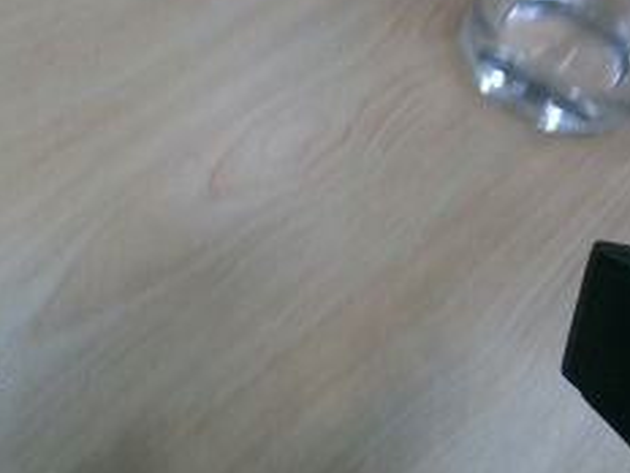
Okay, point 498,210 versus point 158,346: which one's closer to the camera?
point 158,346
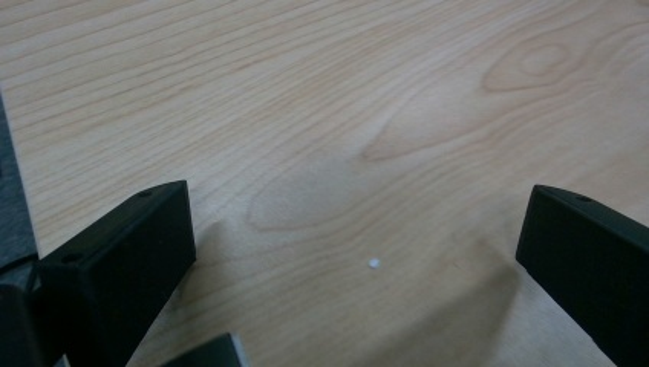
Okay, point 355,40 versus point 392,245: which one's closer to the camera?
point 392,245
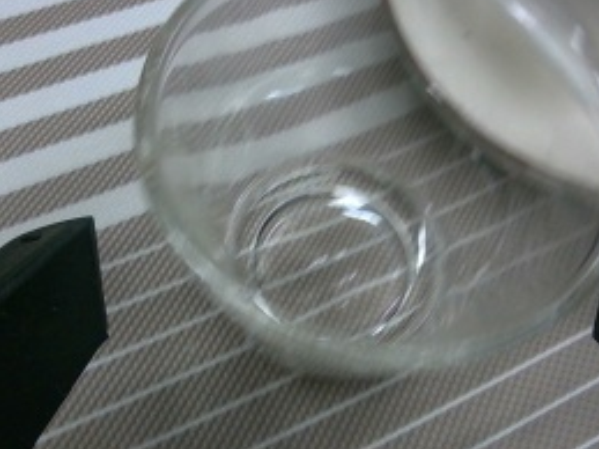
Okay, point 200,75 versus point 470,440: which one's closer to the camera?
point 470,440
